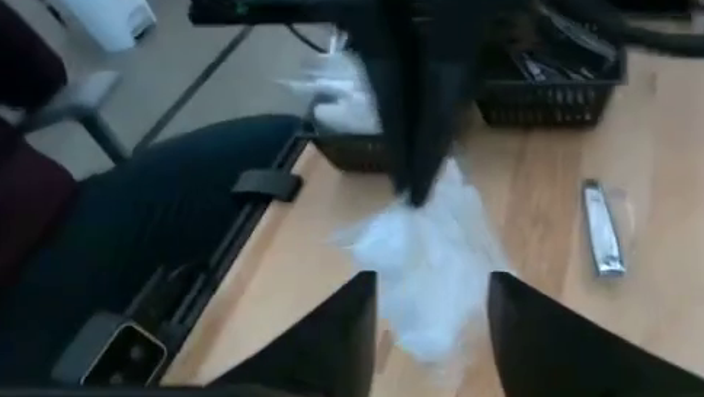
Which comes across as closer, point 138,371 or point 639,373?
point 639,373

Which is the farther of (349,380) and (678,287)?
(678,287)

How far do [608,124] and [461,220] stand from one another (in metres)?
0.234

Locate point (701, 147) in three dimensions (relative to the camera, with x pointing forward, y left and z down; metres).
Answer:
(0.311, -0.245, -0.036)

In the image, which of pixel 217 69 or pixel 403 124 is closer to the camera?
pixel 403 124

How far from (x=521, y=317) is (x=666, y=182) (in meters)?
0.288

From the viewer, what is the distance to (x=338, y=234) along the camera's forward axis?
354 millimetres

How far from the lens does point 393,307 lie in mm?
177

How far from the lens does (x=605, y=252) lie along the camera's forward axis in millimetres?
268

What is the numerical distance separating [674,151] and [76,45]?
3127 millimetres

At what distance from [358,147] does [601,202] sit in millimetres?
171

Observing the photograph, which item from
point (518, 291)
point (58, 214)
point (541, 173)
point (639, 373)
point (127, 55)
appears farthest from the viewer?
point (127, 55)

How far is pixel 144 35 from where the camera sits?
262.3cm

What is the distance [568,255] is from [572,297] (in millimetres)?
30

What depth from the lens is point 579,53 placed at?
1.178ft

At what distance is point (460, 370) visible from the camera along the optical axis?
0.262m

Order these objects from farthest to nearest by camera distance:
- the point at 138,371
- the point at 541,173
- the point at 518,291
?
the point at 541,173
the point at 138,371
the point at 518,291

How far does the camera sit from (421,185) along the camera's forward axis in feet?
0.579

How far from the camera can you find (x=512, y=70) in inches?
16.24

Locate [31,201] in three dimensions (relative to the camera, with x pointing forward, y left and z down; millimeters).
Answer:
(564, 362, 4)

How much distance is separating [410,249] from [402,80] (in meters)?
0.062

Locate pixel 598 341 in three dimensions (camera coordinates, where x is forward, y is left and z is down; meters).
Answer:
(0.068, -0.037, 0.022)

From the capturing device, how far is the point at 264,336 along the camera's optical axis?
1.034ft
